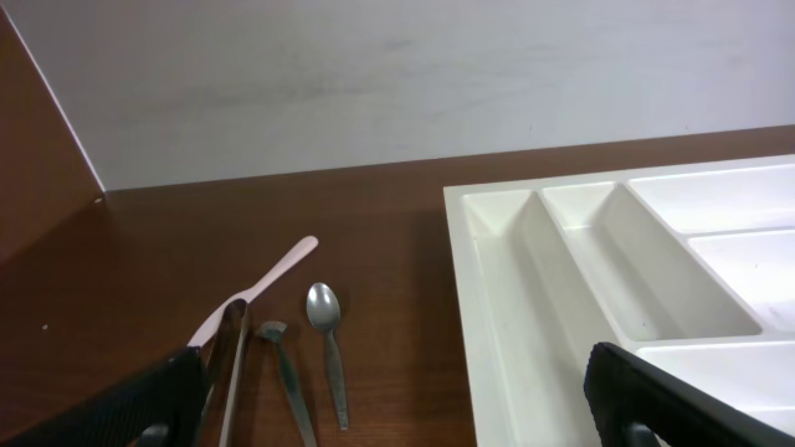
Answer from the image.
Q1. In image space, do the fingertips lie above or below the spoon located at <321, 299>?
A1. below

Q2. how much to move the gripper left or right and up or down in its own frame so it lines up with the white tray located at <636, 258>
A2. 21.3 centimetres right, 11.3 centimetres down

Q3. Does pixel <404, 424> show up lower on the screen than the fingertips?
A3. yes

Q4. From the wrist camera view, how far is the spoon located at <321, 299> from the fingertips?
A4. 24.7 centimetres

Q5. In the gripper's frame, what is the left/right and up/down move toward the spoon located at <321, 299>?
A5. 6.4 centimetres left, 12.9 centimetres down

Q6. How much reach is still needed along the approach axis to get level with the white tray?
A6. 23.9 centimetres

